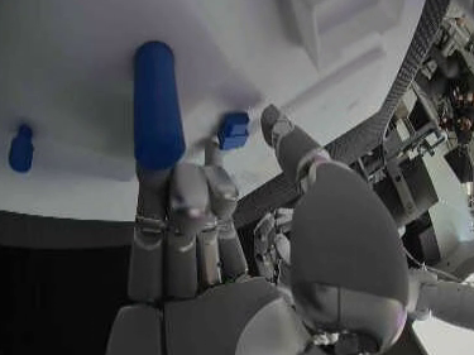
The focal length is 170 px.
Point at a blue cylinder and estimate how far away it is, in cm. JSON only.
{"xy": [157, 118], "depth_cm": 4.2}
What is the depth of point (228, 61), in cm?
8.2
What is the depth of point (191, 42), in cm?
6.1
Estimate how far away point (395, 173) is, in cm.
90.3
